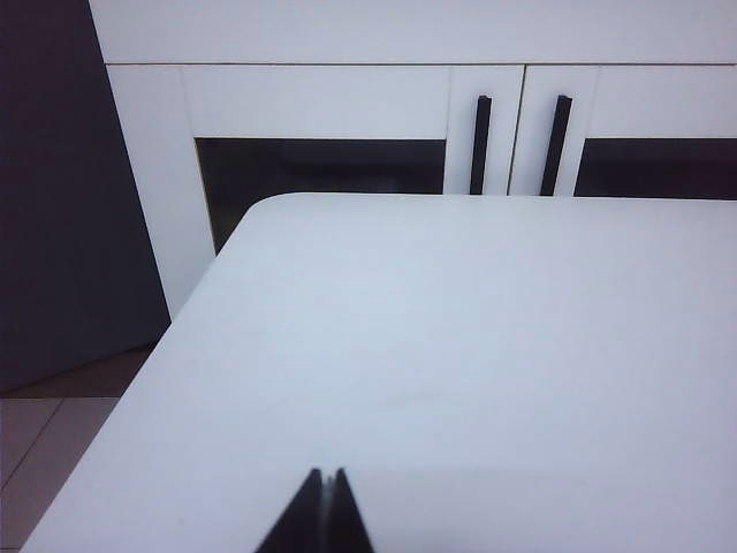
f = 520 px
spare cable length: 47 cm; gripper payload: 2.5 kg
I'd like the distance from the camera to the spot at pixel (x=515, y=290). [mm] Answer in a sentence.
That's 366 millimeters.
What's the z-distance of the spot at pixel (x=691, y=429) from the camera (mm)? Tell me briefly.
257 millimeters or so.
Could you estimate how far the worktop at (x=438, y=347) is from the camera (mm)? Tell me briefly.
312 millimeters or so.
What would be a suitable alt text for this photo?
An empty white table stands in front of a white cabinet with black handles.
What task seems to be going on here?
None that's apparent
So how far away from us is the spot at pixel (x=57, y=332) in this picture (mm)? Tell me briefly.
1198 millimeters, roughly.
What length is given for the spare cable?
47 cm
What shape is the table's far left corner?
Rounded
